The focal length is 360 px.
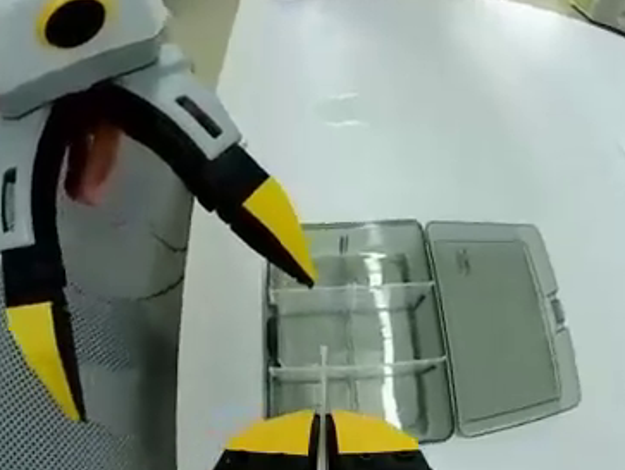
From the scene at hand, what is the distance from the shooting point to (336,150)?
1.222 feet

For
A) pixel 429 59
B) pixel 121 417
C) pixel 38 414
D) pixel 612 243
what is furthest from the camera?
pixel 429 59

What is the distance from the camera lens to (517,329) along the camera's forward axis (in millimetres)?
255

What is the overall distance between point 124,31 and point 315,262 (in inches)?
9.21

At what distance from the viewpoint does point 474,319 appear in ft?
0.847

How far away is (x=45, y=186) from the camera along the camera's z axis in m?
0.115

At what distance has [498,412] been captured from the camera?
21.5cm

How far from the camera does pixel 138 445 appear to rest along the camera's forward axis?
0.226 meters

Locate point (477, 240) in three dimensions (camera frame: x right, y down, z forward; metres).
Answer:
(0.139, 0.003, 0.284)

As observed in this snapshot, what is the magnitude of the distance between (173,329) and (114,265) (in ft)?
0.255

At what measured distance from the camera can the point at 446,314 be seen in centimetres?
25.7

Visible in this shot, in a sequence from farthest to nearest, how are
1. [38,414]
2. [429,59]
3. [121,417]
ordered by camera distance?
1. [429,59]
2. [121,417]
3. [38,414]

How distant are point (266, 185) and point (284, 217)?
16 millimetres

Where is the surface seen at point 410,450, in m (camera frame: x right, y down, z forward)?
(0.026, 0.055, 0.080)

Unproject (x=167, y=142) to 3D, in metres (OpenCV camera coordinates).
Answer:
(-0.063, -0.041, 0.148)

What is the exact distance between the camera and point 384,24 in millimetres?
524

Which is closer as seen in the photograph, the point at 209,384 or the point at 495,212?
the point at 209,384

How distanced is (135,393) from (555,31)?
0.943 metres

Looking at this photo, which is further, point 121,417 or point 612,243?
point 612,243

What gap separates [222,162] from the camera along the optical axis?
14.6 centimetres

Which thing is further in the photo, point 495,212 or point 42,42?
point 495,212

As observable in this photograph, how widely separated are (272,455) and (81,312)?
243 mm

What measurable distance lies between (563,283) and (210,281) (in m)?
0.329
